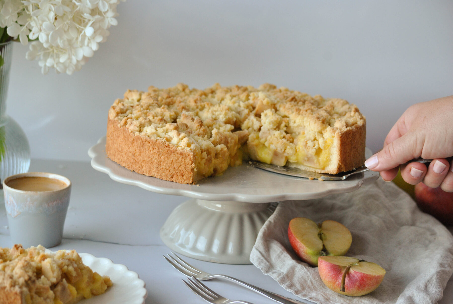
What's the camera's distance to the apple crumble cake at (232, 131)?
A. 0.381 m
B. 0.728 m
B
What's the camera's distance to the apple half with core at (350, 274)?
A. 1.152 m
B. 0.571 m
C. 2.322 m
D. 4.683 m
B
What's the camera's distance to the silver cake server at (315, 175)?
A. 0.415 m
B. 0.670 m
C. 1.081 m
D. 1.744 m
B
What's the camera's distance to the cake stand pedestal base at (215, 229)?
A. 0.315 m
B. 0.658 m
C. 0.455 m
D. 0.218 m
B
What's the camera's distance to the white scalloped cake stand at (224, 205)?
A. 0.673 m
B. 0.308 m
A
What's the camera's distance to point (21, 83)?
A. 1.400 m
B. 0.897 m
B
